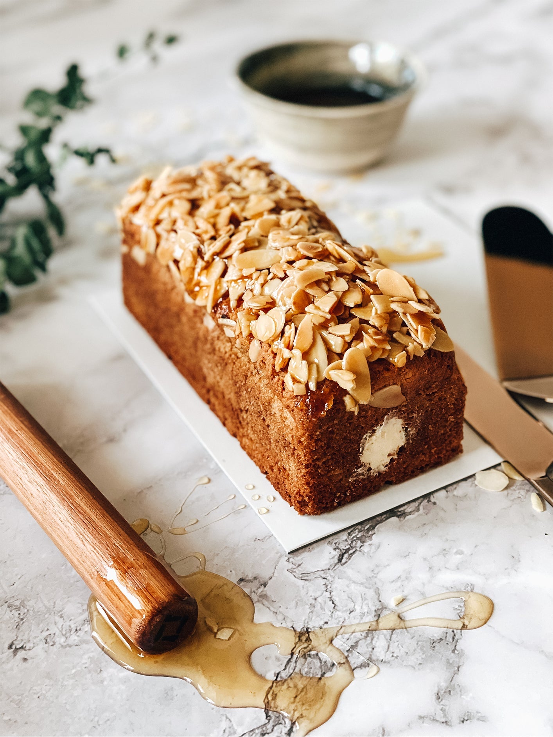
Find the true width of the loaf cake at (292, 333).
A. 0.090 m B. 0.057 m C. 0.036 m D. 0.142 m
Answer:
A. 0.090 m
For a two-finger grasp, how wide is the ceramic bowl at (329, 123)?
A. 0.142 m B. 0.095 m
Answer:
B. 0.095 m
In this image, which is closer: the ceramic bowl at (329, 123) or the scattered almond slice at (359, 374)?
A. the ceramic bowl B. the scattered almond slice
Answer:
B. the scattered almond slice
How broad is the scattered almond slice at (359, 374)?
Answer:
0.011 m.
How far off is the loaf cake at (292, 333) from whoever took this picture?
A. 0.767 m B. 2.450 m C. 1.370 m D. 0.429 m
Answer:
D. 0.429 m
